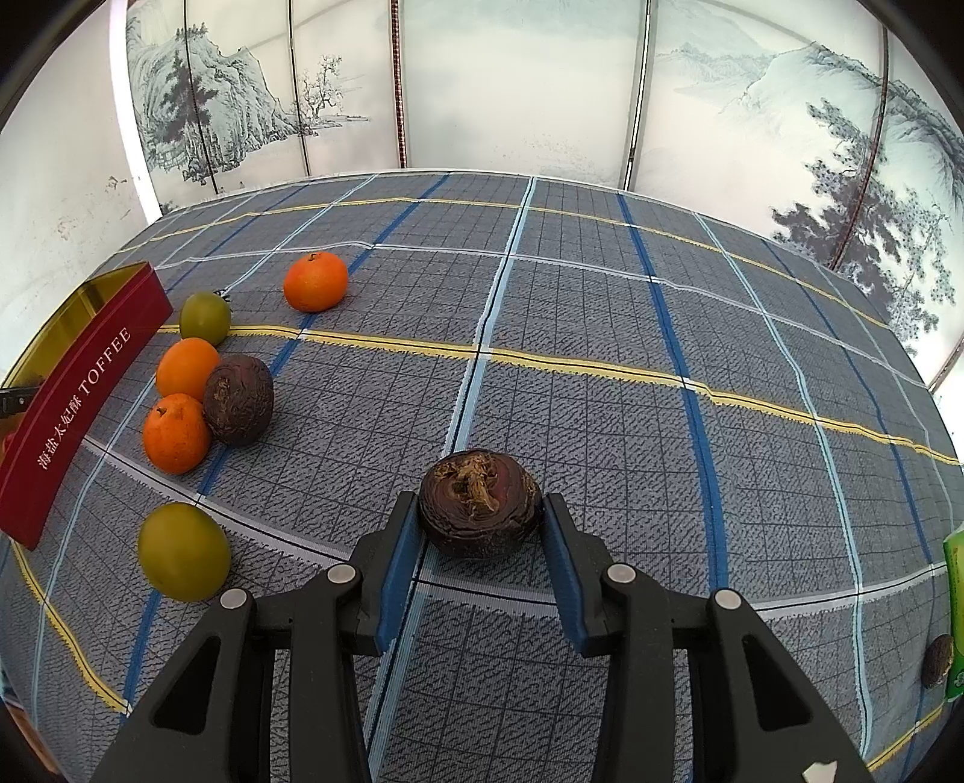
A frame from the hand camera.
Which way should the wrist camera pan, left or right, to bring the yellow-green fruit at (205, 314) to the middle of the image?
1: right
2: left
2
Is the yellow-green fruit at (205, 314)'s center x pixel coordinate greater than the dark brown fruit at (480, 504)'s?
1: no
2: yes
1
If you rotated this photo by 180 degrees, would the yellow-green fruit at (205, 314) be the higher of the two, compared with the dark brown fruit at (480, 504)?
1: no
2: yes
1
